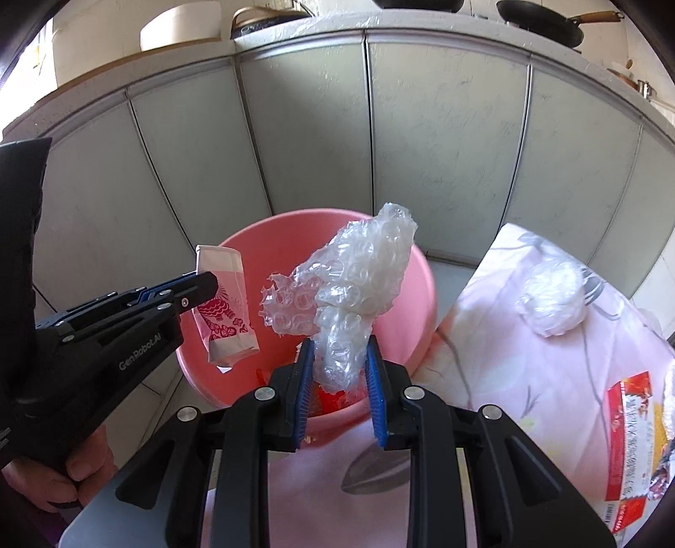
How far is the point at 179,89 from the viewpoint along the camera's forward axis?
391 mm

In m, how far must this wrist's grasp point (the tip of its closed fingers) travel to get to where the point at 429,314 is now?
0.08

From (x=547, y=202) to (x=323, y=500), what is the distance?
0.80 metres

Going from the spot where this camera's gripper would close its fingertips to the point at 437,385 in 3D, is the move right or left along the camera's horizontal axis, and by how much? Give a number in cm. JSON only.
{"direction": "right", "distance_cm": 6.0}

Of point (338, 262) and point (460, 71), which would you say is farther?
point (460, 71)

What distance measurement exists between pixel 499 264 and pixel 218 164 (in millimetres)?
688

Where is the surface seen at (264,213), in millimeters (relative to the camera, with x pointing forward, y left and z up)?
(872, 262, 231)

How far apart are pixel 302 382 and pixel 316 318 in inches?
1.65

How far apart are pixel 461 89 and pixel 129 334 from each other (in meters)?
0.68

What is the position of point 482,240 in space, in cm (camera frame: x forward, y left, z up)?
(70.9, -44.5, 11.8)

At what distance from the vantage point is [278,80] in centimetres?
53.9

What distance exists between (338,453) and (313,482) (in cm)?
2.3

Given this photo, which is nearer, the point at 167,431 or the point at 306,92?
the point at 167,431

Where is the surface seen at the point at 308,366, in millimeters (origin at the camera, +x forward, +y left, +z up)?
(98, 12, -35)

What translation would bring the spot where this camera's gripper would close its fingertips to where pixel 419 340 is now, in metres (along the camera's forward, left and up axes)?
(0.032, -0.051, -0.004)

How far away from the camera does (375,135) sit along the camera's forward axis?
59.9 cm

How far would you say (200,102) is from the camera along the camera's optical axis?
467 millimetres

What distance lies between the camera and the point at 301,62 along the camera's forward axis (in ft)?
1.60

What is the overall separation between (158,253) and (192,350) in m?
0.44

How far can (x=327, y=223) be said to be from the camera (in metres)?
0.28

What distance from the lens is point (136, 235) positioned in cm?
42.0

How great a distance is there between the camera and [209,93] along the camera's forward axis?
0.48 m

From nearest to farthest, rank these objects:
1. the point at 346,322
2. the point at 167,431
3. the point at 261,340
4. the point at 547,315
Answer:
the point at 167,431
the point at 346,322
the point at 547,315
the point at 261,340

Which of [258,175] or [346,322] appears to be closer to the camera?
[346,322]

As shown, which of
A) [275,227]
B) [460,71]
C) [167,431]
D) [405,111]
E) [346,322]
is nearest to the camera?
[167,431]

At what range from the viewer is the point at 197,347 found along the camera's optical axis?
0.641 ft

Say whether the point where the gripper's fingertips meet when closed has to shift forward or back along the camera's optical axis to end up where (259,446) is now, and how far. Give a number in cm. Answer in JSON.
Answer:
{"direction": "back", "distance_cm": 7.5}
